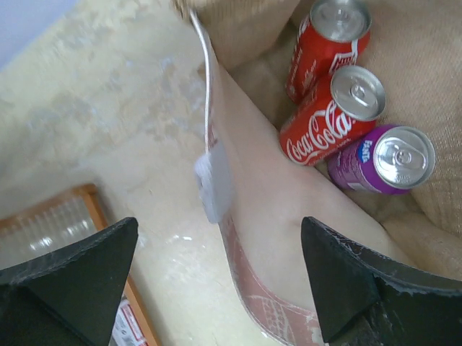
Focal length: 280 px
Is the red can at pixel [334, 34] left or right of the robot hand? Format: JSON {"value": "right"}
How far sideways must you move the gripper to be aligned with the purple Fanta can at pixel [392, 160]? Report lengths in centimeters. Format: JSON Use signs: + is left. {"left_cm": -14.6}
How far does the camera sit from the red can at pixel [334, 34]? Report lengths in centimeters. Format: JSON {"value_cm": 24.3}
